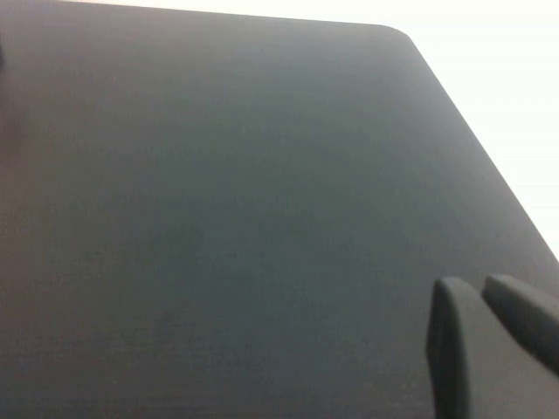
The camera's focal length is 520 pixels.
- How far off is the spot at pixel (309, 211) from whoever took this picture in m?
- About 0.366 meters
- Which is at less depth: the spot at pixel (502, 188) or the spot at pixel (24, 367)?
- The spot at pixel (24, 367)
- How far into the scene is the spot at pixel (113, 391), counting from the camera in m?
- About 0.247 meters
- Need depth of the spot at pixel (158, 85) from the camera. Give it in m.
- About 0.450 meters
- How far is the spot at pixel (24, 367) to the spot at pixel (113, 391) in m?
- About 0.043 meters
